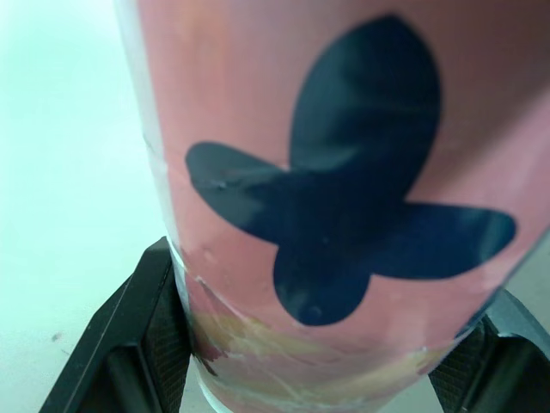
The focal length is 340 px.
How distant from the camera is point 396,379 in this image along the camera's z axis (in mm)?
65

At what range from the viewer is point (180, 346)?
7.2cm

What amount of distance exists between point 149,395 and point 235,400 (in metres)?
0.019

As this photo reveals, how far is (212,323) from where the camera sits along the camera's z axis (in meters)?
0.061

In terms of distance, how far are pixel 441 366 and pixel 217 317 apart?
1.96 inches

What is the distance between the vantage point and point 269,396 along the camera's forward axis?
6.6cm

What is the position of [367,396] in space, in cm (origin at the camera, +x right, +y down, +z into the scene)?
(1.8, 3.7, 6.6)

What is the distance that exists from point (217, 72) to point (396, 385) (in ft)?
0.217

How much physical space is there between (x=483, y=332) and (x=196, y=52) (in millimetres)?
69

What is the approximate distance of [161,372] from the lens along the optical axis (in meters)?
0.064

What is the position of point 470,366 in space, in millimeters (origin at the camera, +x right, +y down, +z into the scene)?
(38, 31, 65)

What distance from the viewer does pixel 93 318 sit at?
0.062 meters

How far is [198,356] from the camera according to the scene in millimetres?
74

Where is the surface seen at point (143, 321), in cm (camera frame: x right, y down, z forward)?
(-2.4, 2.1, 6.0)

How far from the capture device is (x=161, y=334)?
0.210 feet

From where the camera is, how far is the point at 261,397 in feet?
0.221

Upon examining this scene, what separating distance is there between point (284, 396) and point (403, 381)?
0.94 inches

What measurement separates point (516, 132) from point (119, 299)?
72mm
